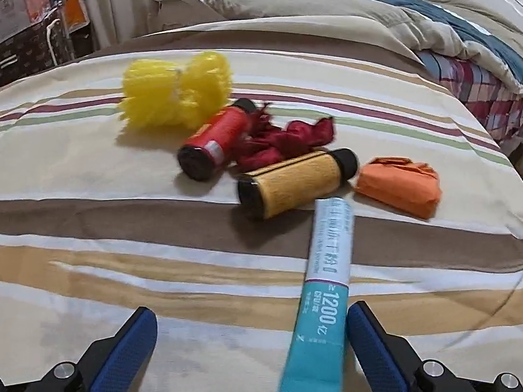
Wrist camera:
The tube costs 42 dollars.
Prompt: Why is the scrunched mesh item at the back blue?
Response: It isn't blue; the scrunched item at the back is yellow.

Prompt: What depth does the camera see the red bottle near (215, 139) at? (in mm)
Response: I'd say 158 mm.

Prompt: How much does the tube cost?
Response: The tube costs 42 dollars.

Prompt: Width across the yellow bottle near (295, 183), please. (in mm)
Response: About 23 mm across.

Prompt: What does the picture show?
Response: Several small items, including a tube, two cylindrical objects and some crumpled things, lie on a striped cloth in front of a gripper.

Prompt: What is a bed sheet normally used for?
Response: Covering a mattress

